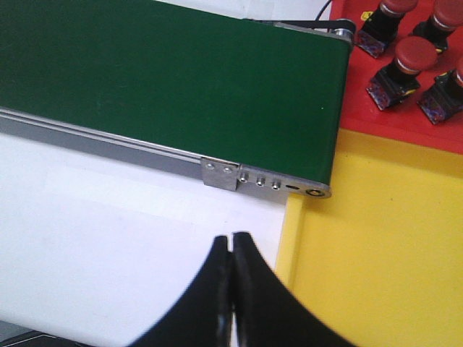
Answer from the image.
1. In the wrist view, how should the gripper be shifted to sit in line with the red button at pixel (415, 52)? Measure in centimeters. A rough figure will do.
17 to the right and 5 up
2. Is the red tray at pixel (404, 122) positioned less than 52 centimetres from the arm's fingertips? (Y/N)
Y
3. quick check: the yellow tray at pixel (370, 256) left or right of the tool tip
right
4. left or right for the metal bracket at pixel (219, 173)
left
5. How much does the wrist need to advance for the fingertips to be even with the red button at pixel (415, 52)? Measure in centimeters. A rough figure will do. Leave out the unit.
25
6. How far must you still advance to be level with the yellow tray at pixel (370, 256)? Measure in centimeters. A rough figure will do. Leave out the unit.
19
